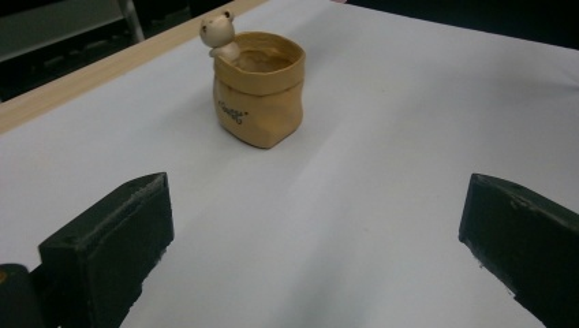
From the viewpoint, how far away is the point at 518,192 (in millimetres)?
69

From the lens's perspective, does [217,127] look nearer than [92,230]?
No

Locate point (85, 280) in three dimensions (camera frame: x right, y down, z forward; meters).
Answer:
(-0.038, 0.022, 0.055)

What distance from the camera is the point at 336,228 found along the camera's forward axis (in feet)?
0.719

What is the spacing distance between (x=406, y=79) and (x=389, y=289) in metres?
0.271

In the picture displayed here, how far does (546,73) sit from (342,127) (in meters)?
0.316

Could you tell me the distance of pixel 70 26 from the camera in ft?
4.664

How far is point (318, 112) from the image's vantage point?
1.039 ft

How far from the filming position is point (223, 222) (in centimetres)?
22.0

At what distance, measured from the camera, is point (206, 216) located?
0.222 metres

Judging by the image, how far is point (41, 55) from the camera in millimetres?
1679

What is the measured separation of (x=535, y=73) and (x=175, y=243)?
0.481m

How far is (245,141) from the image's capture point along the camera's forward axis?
27.5cm

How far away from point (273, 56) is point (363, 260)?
191 mm

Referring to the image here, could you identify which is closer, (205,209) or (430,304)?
(430,304)

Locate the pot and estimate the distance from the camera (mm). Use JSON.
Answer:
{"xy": [260, 96], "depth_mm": 231}

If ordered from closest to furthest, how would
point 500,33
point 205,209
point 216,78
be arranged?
point 205,209, point 216,78, point 500,33

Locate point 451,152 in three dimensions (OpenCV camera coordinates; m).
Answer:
(0.154, -0.011, 0.281)
